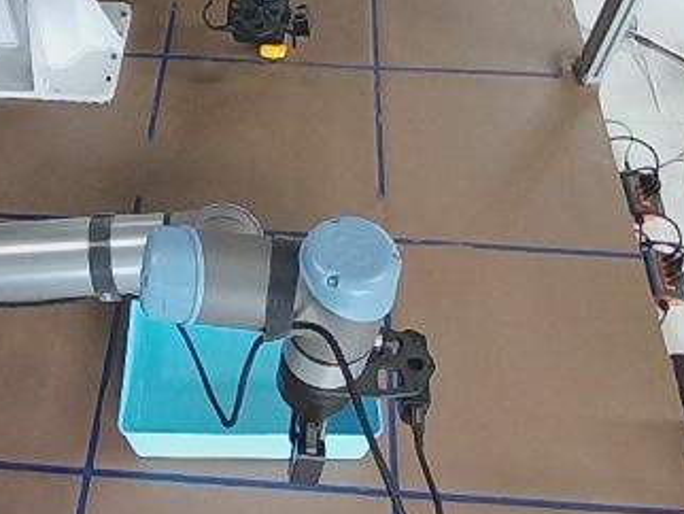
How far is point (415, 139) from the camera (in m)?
1.364
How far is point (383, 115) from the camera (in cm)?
139.8
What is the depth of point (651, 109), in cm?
155.5
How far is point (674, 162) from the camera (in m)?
1.456
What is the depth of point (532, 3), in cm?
157.7
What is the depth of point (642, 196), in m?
1.380
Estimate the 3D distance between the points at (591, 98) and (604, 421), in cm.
63.3
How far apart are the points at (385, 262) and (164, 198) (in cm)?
75.4
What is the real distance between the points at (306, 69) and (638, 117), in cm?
66.6
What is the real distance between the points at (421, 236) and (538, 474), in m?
0.396
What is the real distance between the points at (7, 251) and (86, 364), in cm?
42.9
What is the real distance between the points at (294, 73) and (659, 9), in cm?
89.0
